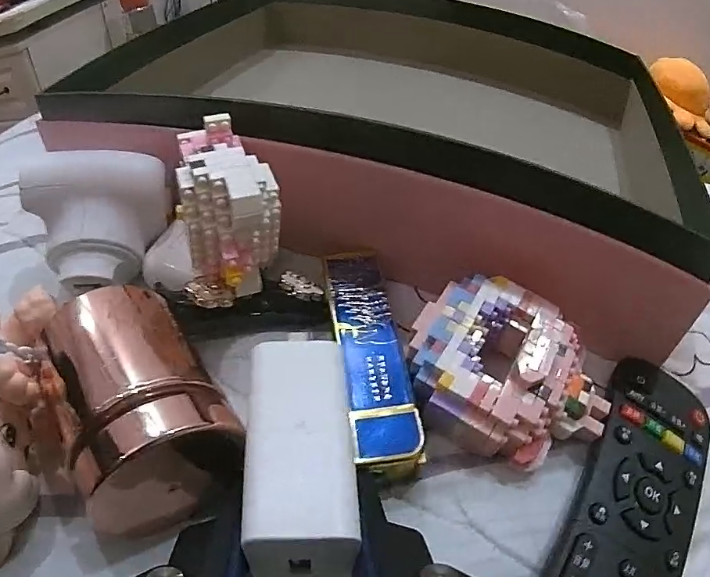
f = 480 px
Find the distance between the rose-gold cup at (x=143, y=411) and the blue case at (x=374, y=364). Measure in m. 0.066 meters
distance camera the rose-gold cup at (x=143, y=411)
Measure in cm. 9.3 centimeters
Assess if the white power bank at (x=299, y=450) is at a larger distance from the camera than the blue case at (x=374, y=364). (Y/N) N
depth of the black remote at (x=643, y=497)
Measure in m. 0.108 meters
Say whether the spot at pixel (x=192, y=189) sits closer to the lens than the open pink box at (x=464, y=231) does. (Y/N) Y
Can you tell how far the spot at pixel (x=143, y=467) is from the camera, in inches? 3.5 inches
